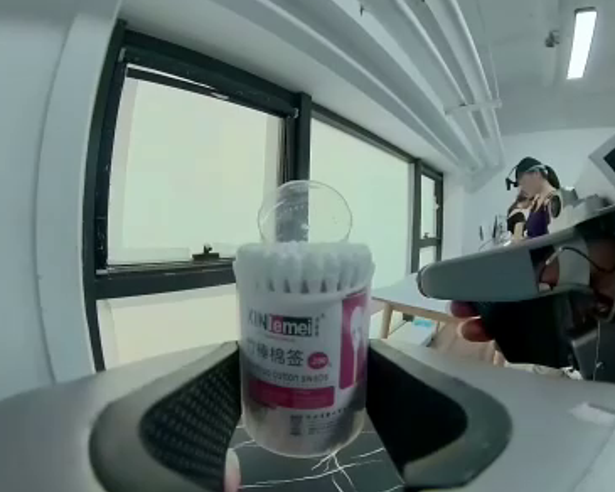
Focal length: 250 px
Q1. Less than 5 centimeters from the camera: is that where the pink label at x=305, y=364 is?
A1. no

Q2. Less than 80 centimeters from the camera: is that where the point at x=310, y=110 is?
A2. no

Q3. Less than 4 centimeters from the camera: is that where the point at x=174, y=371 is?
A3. no

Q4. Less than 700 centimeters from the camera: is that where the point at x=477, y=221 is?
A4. yes

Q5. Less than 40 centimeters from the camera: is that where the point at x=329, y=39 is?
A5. no

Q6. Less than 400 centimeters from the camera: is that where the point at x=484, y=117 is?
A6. yes

